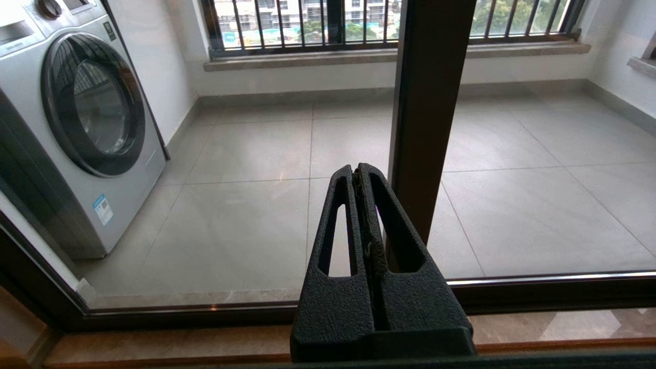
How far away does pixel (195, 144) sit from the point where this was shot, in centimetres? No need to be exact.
approx. 185 centimetres
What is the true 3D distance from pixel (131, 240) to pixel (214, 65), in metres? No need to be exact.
approx. 1.27 metres
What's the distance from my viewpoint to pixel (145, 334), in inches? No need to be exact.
approx. 38 inches
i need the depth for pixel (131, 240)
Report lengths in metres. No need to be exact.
approx. 1.35 metres
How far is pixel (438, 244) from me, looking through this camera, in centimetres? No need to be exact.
approx. 124 centimetres
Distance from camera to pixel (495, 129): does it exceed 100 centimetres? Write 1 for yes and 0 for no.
1
